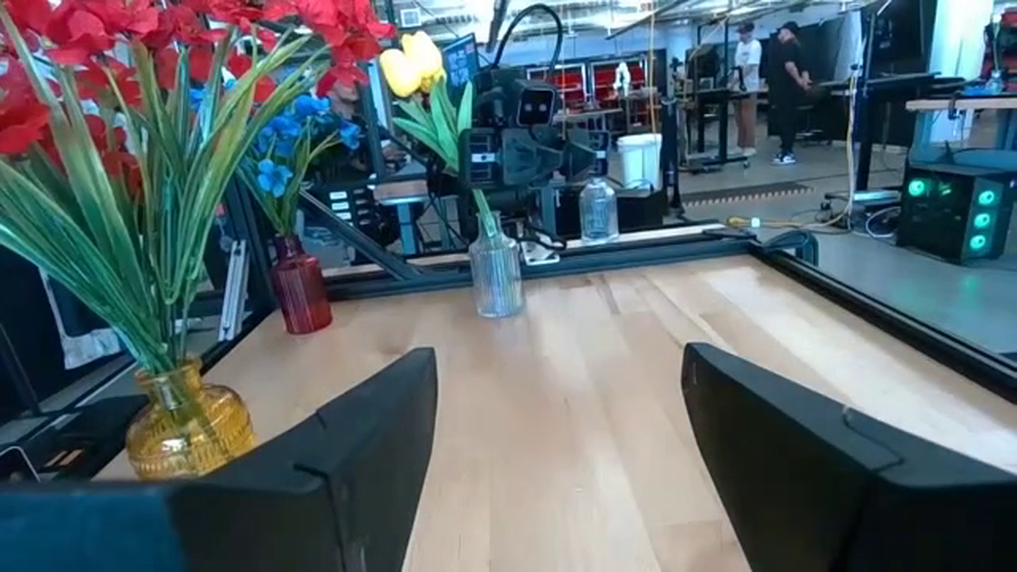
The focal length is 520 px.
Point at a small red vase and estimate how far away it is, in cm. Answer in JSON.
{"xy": [297, 280], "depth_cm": 65.8}
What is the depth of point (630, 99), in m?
4.83
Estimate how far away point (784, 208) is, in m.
4.29
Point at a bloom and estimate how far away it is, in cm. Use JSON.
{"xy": [274, 173], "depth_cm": 67.3}
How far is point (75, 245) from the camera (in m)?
0.24
